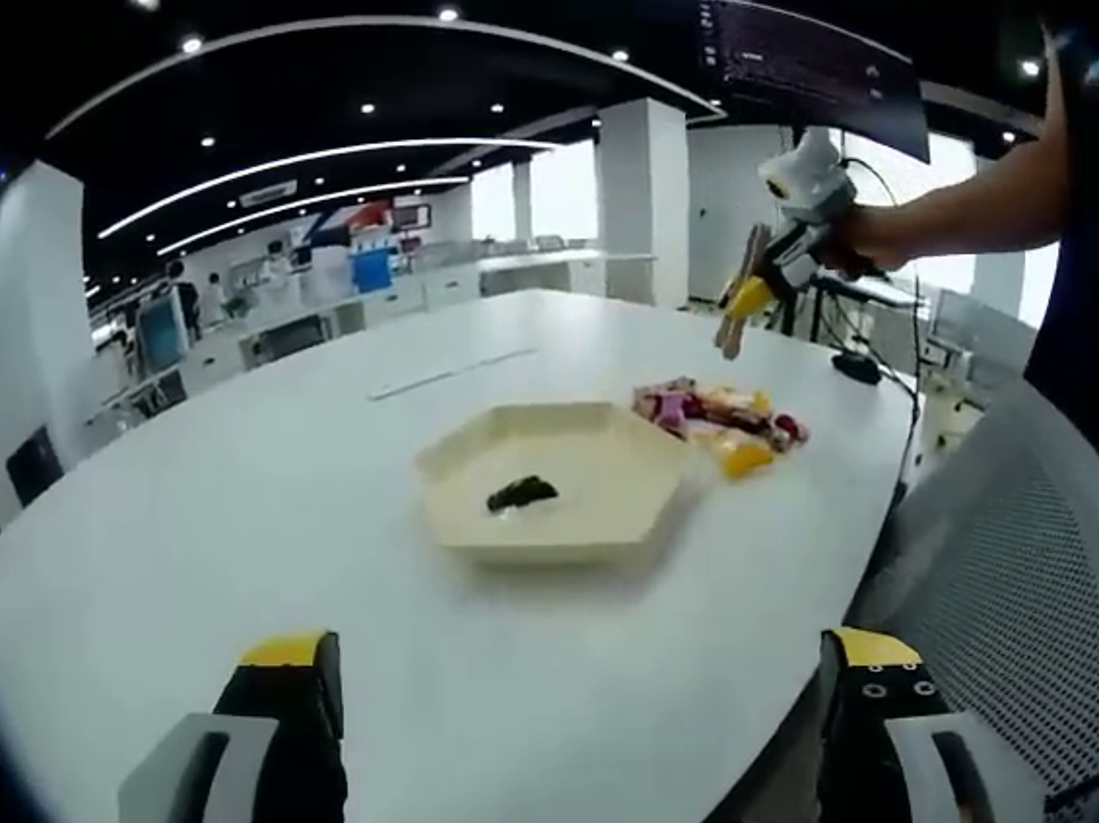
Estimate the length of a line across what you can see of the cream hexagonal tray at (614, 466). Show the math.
Physical size ~ 20.6 cm
Opposite edges: (424, 482), (680, 482)
Apparent size = 680 - 424 = 256 px
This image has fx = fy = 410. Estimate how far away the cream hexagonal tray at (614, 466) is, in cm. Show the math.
Distance from the camera = focal length * physical size / apparent size = 410 * 20.6 / 256 = 33.0 cm
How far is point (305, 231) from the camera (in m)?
5.008
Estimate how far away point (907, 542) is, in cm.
24.2
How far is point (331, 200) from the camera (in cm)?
497.4
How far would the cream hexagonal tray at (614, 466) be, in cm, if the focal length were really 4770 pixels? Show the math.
Distance from the camera = focal length * physical size / apparent size = 4770 * 20.6 / 256 = 383.8 cm
